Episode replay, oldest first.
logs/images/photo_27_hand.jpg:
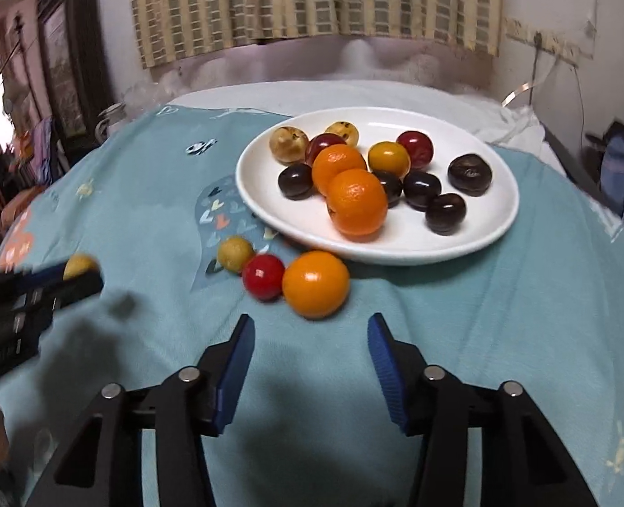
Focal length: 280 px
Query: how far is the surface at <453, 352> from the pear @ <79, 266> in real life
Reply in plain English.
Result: Roughly 233 mm.
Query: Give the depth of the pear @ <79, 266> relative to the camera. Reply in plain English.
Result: The depth is 129 mm.
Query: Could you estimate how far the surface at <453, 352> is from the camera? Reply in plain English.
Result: Its depth is about 137 mm.
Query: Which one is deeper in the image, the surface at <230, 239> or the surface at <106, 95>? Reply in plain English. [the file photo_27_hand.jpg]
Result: the surface at <106, 95>
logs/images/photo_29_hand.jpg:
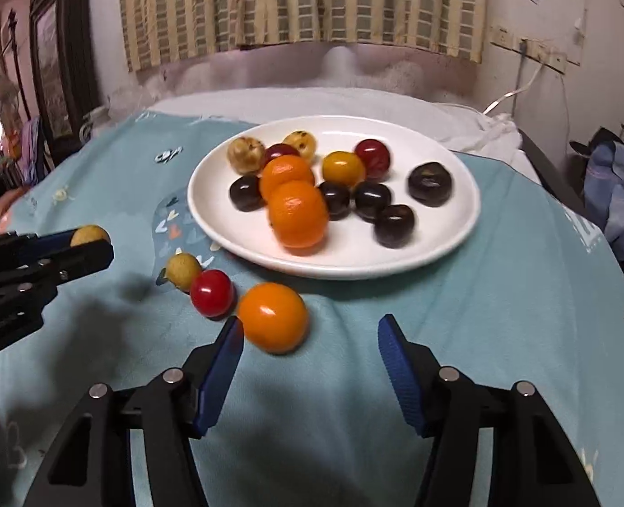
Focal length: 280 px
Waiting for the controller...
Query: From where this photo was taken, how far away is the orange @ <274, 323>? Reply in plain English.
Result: Approximately 137 mm.
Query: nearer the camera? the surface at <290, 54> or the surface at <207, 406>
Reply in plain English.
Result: The surface at <207, 406> is nearer the lens.
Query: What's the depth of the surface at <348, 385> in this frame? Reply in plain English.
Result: It's roughly 136 mm from the lens.
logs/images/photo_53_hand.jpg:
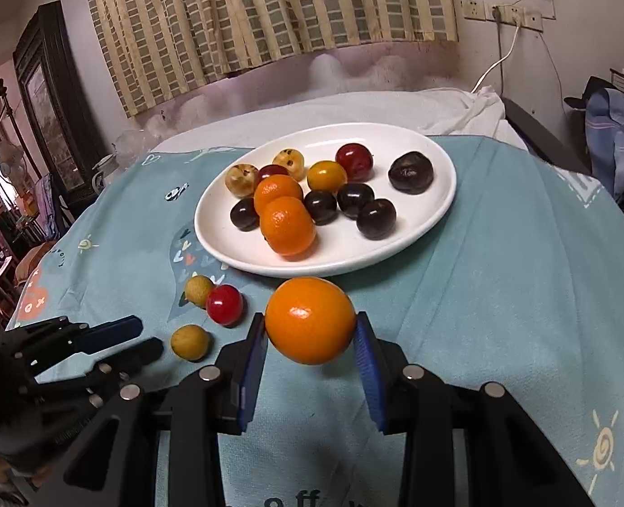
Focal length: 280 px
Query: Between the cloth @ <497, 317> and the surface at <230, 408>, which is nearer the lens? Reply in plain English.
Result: The surface at <230, 408> is closest.
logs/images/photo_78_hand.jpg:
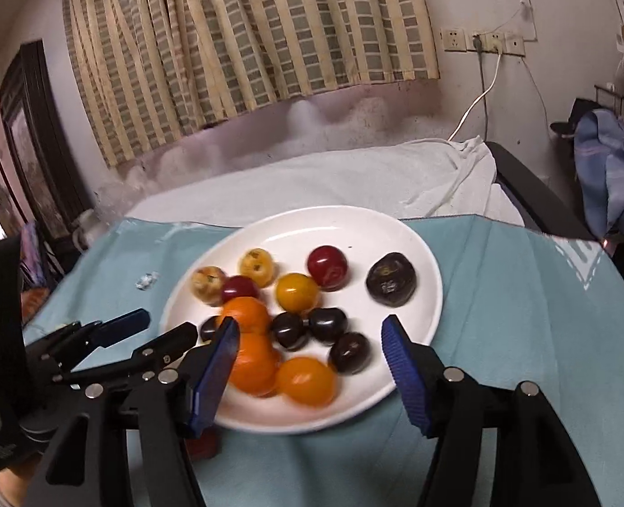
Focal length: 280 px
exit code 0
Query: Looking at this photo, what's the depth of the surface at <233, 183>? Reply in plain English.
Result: Depth: 560 mm.
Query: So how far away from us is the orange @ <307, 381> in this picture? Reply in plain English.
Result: It's 160 mm away.
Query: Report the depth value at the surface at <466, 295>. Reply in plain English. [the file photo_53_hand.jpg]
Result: Roughly 155 mm from the viewpoint.
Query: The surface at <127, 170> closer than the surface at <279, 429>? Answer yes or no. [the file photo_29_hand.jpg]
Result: No
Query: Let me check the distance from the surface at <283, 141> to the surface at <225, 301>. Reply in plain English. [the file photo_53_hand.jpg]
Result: roughly 243 mm
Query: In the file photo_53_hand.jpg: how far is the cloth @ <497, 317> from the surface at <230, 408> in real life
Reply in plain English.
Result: Just about 149 mm.
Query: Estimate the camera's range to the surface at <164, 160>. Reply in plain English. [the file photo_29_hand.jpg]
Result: 322 mm.
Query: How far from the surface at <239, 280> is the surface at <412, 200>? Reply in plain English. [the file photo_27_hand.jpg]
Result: The distance is about 146 mm.
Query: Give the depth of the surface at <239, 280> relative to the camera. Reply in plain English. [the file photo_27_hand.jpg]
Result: It's roughly 188 mm from the lens.
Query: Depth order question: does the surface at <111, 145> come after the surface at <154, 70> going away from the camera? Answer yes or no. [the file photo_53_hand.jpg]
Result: Yes
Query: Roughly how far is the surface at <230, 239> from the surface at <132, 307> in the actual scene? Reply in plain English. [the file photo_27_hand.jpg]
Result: It's about 96 mm.
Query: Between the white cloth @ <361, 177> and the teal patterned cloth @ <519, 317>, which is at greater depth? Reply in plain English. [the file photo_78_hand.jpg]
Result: It's the white cloth.
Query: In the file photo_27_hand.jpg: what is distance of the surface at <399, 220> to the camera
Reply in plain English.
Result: Close to 209 mm.
